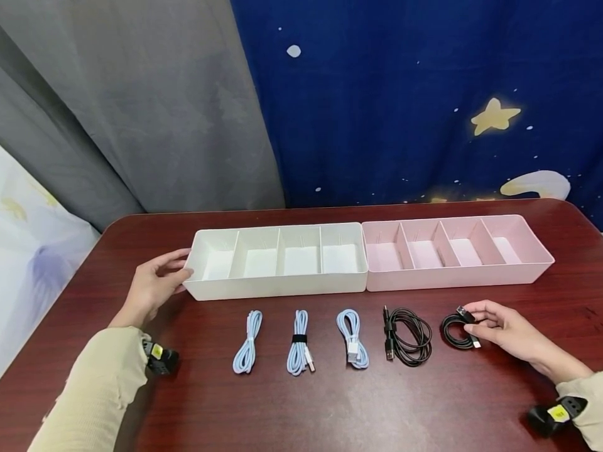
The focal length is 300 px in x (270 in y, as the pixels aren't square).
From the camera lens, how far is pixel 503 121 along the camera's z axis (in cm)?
46.8

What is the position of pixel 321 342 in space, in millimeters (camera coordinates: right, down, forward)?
(29, 189, 435)

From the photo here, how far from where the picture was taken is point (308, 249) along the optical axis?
561 millimetres

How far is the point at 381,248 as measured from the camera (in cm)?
54.9

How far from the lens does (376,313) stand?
0.457 meters

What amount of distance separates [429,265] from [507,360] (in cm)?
18.7

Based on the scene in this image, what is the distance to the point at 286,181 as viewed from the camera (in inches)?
23.51

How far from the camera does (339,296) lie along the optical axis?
1.617ft

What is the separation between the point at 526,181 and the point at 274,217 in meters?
0.533

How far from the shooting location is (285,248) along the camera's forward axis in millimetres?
565

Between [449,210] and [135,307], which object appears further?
[449,210]

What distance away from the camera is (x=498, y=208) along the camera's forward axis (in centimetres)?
60.5

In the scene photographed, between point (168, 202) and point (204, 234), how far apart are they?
0.648 feet

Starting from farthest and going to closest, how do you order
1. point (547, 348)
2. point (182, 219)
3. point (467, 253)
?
point (182, 219), point (467, 253), point (547, 348)

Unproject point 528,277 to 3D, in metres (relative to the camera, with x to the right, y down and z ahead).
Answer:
(0.371, 0.095, 0.449)

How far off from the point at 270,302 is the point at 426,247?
0.302m

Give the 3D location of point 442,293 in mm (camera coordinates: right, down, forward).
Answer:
(235, 125, 472)

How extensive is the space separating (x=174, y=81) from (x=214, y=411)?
505mm

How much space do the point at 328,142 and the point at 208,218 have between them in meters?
0.325

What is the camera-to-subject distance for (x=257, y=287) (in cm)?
50.9

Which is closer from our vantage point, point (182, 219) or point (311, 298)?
point (311, 298)

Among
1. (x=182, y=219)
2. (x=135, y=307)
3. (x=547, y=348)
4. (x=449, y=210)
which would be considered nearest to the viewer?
(x=547, y=348)

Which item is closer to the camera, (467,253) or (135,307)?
(135,307)
